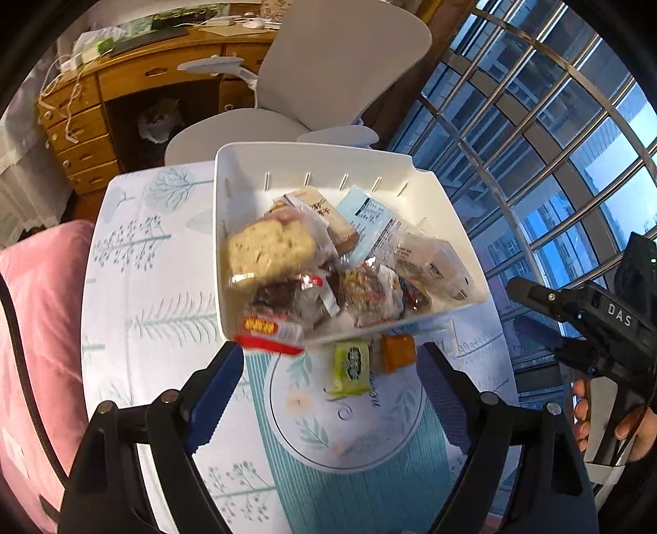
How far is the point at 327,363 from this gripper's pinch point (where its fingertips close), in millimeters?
160

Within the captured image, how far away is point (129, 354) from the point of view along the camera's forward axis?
21.3 cm

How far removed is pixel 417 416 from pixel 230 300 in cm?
26.6

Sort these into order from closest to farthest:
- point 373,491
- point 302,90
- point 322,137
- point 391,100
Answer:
point 373,491 → point 322,137 → point 302,90 → point 391,100

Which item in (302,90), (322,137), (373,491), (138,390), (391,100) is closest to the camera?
(138,390)

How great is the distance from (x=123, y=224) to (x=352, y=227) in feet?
1.080

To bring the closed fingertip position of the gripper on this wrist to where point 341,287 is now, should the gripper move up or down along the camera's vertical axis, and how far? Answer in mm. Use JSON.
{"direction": "up", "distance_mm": 25}

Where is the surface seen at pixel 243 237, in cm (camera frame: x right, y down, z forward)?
(-7.8, -3.8, 22.4)

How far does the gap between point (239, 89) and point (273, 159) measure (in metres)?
0.707

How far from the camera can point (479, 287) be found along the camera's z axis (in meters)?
0.290

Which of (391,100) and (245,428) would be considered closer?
(245,428)

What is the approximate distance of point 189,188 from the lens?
31.9cm

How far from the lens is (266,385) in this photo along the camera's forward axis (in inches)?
9.83

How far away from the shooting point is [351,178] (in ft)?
1.212

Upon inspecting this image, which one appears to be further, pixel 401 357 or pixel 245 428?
pixel 401 357

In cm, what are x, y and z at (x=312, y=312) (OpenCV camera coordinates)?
(-1.5, 3.4, 25.4)

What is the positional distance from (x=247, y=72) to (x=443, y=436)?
3.433 feet

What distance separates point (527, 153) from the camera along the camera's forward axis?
1098mm

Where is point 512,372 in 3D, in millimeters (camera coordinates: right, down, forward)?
(343, 173, 352)

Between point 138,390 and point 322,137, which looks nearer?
point 138,390

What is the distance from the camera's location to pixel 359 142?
453 mm

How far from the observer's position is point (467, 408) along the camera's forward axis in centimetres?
6.6

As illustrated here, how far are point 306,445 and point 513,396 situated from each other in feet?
1.254

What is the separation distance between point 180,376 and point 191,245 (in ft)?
0.529

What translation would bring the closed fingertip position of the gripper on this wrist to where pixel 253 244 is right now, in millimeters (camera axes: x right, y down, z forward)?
(-65, -66, 88)

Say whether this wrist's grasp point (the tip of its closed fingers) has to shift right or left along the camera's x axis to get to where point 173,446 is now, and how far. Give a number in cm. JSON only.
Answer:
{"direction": "left", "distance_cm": 4.3}

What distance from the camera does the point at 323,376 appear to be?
27.2 cm
